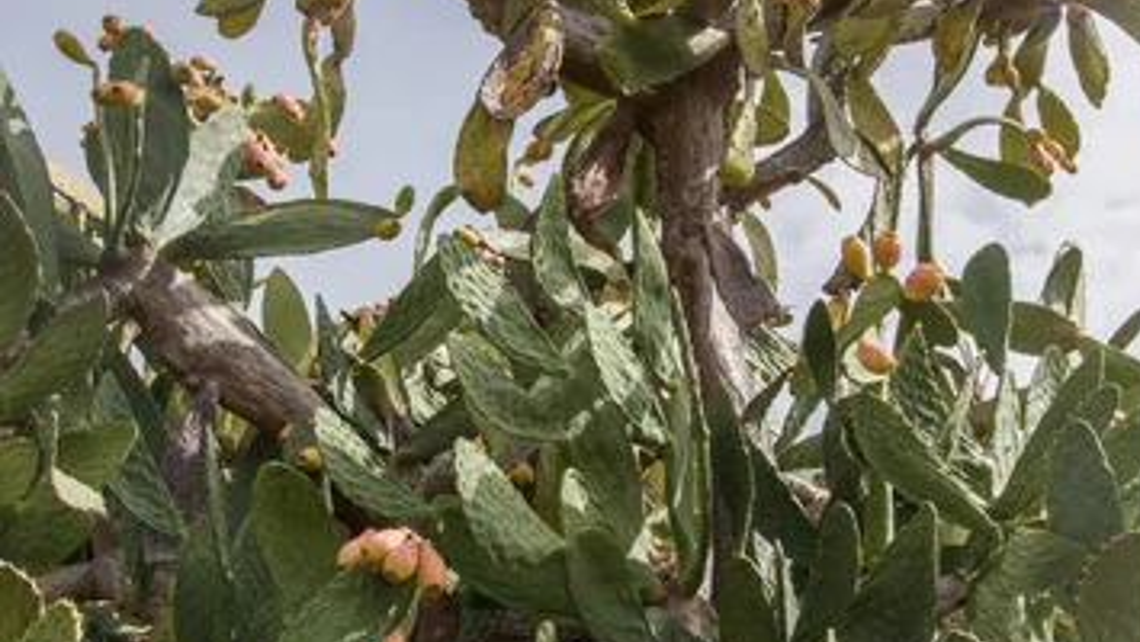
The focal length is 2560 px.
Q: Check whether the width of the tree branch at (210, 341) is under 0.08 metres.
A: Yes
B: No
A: B
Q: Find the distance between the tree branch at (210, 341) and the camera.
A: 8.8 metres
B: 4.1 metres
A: B
